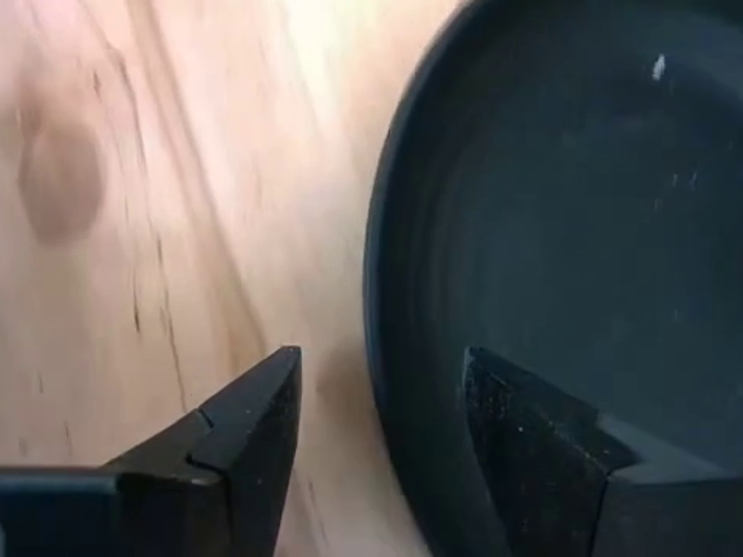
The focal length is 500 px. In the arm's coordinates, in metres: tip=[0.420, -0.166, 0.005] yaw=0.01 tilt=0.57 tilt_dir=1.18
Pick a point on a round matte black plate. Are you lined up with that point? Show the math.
Round matte black plate: pixel (619, 203)
Where the gripper would land: (374, 370)
Offset right in the image: about 0.069 m
Offset up in the image: about 0.045 m
Image right, in the arm's axes = (cos(yaw), sin(yaw)) = (cos(0.01), sin(0.01)) = (1.000, 0.010)
Image up, in the arm's axes = (-sin(yaw), cos(yaw)) = (-0.010, 1.000)
Move = offset right * image right + offset up * image up = 0.069 * (1.000, 0.010) + 0.045 * (-0.010, 1.000) = (0.069, 0.046) m
Target = tip + move = (0.420, -0.166) + (0.069, 0.046) = (0.489, -0.120) m
Length of the move = sqrt(0.069^2 + 0.046^2) = 0.083 m
Lined up (within 0.02 m)? 0.083 >= 0.02, so no
